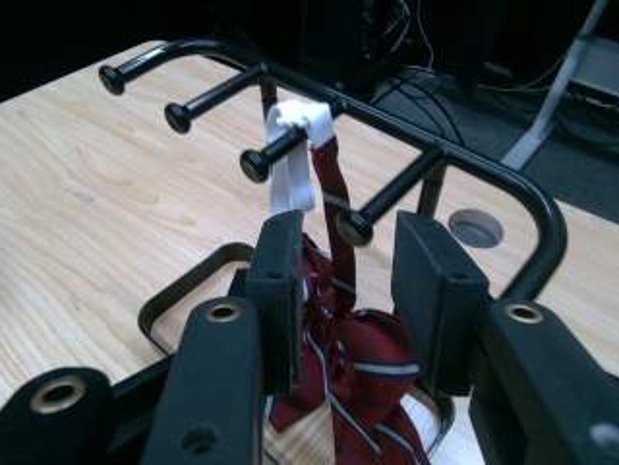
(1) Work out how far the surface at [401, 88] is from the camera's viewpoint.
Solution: 1.778 m
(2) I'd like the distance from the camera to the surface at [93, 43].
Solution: 1.092 m
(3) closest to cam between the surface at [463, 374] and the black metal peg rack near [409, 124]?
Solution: the surface at [463, 374]
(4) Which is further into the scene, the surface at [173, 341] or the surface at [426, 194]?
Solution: the surface at [173, 341]
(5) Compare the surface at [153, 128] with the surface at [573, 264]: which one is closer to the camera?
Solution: the surface at [573, 264]
